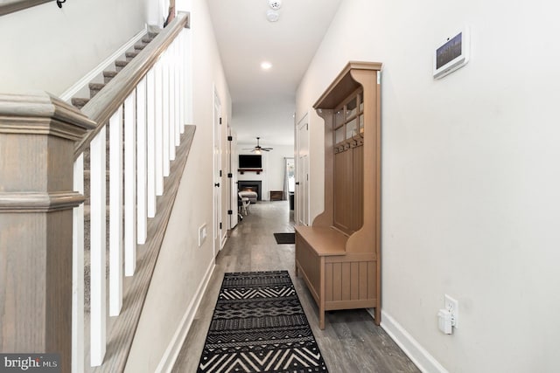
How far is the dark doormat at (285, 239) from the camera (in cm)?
438.3
